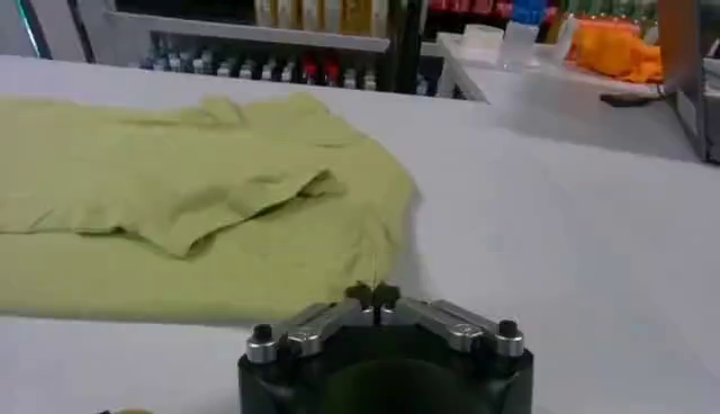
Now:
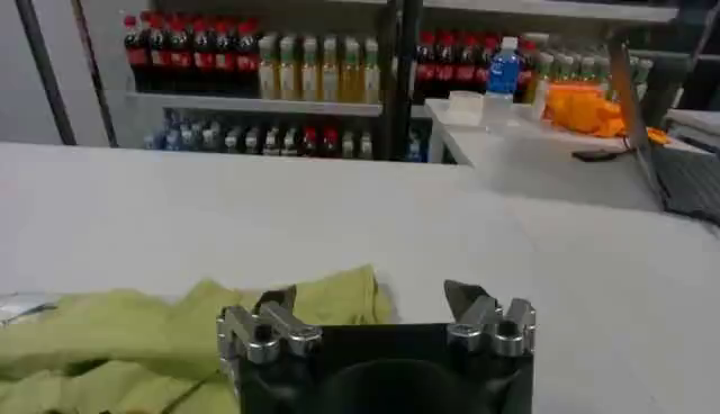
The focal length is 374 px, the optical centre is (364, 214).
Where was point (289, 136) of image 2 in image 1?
[287, 71]
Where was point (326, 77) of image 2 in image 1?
[329, 3]
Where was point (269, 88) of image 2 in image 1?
[265, 14]
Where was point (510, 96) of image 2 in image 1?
[535, 28]
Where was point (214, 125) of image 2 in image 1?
[205, 54]
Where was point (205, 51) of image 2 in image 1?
out of view
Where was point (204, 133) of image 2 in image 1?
[194, 62]
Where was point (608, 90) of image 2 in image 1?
[640, 31]
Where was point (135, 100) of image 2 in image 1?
[116, 20]
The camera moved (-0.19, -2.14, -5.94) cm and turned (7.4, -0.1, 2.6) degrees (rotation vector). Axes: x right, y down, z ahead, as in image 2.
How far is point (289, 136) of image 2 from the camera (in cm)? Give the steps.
Same point in image 1: (287, 71)
Lens distortion: small
With the camera's turn undone = (287, 71) rotated by (-7.4, 0.1, -2.6) degrees = (286, 127)
Shift in y = 127 − 136 = -9 px, too small to triangulate
Estimated depth ≈ 138.9 cm
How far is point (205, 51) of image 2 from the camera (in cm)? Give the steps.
Same point in image 1: out of view, so can't triangulate
Estimated depth ≈ 121.9 cm
